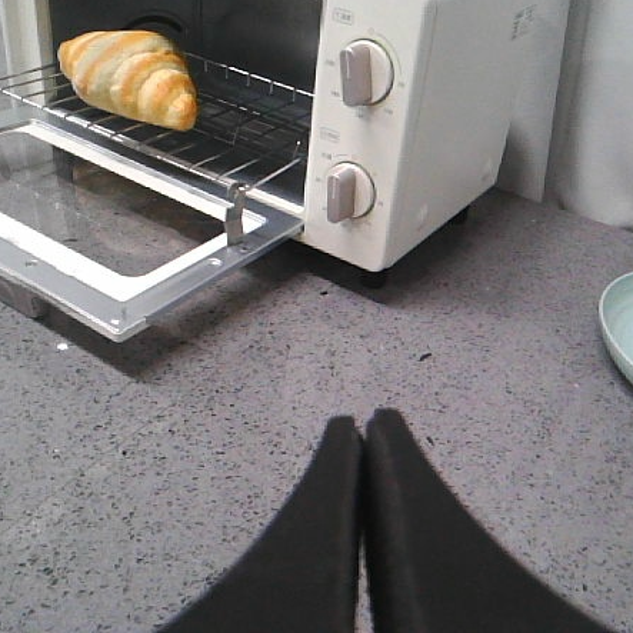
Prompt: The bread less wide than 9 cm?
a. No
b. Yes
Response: b.

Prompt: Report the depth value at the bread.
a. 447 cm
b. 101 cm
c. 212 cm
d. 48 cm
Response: d.

